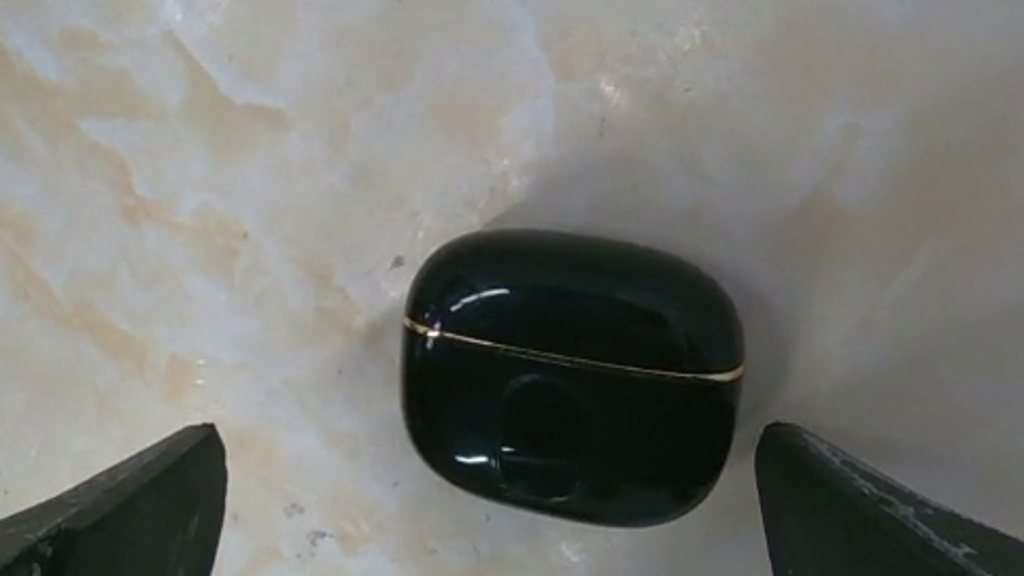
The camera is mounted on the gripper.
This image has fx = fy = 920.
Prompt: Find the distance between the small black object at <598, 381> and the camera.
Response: 135 mm

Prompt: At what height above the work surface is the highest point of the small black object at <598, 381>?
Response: 22 mm

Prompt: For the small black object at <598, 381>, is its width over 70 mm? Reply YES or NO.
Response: NO

